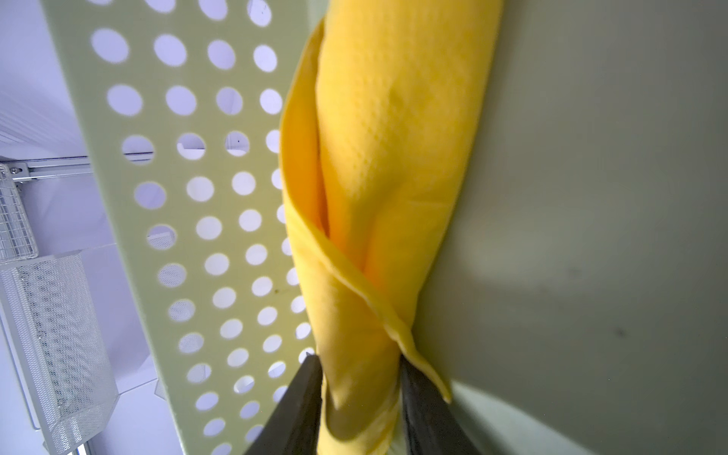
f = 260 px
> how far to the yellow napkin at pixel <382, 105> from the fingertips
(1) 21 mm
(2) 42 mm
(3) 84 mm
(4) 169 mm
3
